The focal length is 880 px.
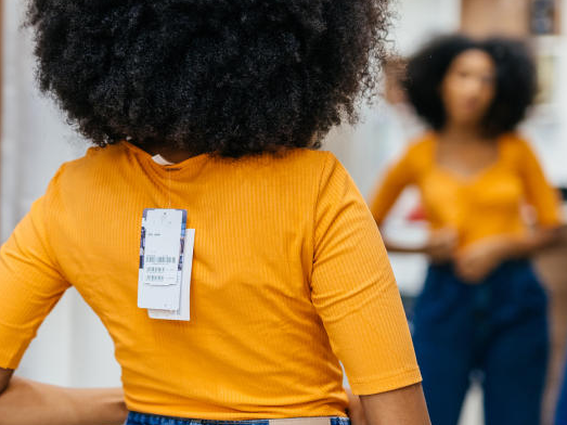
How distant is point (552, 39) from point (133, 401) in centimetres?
514

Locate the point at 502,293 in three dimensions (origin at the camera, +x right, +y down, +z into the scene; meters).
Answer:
(0.56, 0.21, 2.32)

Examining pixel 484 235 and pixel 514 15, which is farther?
pixel 514 15

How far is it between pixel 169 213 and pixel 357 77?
270 millimetres

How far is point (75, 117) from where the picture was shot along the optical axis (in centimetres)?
106

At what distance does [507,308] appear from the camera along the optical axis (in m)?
2.31

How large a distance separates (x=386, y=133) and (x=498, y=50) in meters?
3.11

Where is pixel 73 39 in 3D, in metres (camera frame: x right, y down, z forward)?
(-0.24, -0.19, 0.96)

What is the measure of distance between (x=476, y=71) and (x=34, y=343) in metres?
1.52

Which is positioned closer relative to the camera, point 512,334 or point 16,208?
point 16,208

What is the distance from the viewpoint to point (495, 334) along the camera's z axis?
2311 millimetres

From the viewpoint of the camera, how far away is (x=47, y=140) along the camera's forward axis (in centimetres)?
165

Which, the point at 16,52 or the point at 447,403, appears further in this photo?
the point at 447,403

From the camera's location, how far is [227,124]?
934 mm

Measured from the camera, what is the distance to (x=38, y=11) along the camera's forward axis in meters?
1.02

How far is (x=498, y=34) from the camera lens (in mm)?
2931

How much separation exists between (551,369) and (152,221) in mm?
3166

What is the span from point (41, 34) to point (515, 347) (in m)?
1.65

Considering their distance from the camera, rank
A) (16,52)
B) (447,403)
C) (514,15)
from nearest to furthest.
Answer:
(16,52), (447,403), (514,15)

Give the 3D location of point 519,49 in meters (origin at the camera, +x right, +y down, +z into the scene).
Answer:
(0.73, -0.51, 2.80)

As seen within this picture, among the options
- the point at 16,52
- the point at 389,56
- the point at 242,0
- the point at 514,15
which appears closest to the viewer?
the point at 242,0

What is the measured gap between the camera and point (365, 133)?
3.58 meters

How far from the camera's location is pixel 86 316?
170 cm
